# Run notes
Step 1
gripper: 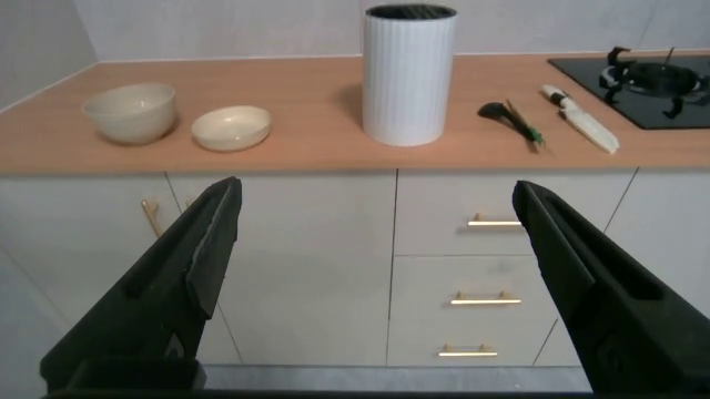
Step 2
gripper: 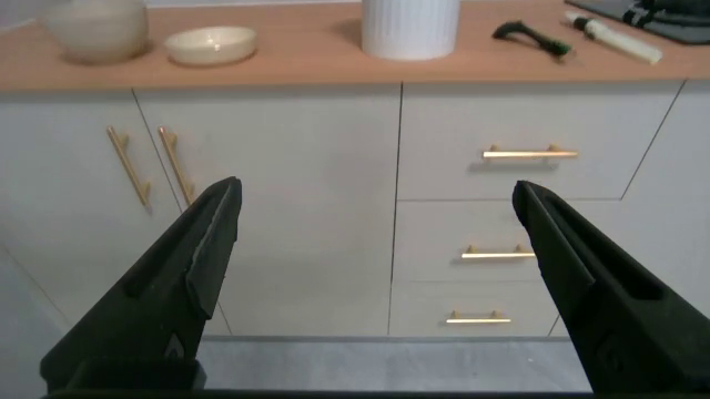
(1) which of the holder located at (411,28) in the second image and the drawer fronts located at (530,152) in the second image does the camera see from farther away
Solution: the drawer fronts
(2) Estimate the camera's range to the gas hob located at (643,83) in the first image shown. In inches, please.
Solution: 30.5 inches
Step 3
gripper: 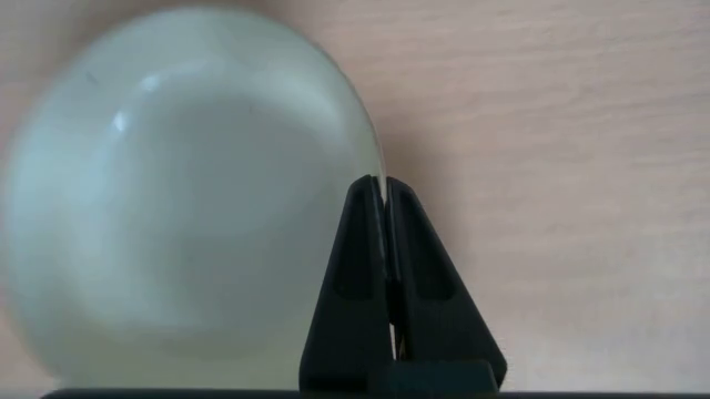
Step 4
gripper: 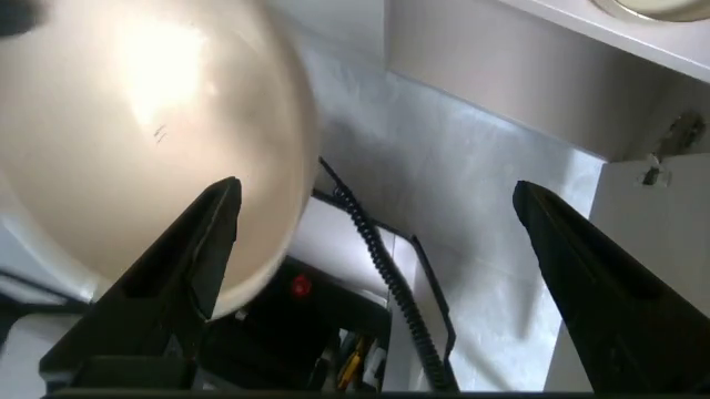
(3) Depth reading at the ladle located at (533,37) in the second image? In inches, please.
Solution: 21.5 inches
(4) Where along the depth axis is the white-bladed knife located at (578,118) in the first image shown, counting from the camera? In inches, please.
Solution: 25.2 inches
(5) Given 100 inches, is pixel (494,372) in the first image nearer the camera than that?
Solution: yes
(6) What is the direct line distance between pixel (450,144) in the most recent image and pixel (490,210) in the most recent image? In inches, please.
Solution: 5.6 inches
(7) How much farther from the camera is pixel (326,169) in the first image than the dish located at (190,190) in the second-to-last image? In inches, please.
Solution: 15.8 inches
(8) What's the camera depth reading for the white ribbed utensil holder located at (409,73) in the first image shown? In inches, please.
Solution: 20.0 inches
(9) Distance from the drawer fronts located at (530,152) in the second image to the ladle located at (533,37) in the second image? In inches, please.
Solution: 6.8 inches
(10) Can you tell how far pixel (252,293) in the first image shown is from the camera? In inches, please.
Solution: 31.2 inches
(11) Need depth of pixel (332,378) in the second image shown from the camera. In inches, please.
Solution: 35.5 inches
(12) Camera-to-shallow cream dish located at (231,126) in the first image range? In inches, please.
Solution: 25.7 inches
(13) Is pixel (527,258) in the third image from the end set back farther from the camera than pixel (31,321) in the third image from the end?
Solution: no
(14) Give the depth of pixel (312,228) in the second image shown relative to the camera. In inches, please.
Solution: 26.2 inches
